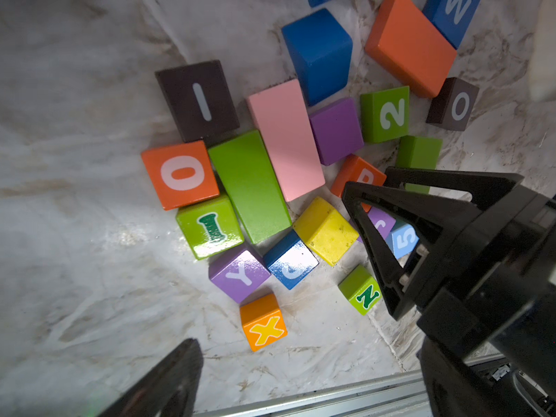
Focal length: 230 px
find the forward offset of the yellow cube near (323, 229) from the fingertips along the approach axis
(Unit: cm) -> About 6.6 centimeters
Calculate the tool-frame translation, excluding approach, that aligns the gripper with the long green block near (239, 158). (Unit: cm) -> Left 3.9 centimeters, up 5.7 centimeters
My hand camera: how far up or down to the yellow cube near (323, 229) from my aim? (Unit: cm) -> Up 1.4 centimeters
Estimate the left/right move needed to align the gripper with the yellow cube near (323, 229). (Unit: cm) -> Right 0.8 centimeters
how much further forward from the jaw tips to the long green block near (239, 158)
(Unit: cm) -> About 6.5 centimeters
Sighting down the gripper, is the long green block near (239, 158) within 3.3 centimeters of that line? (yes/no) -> No
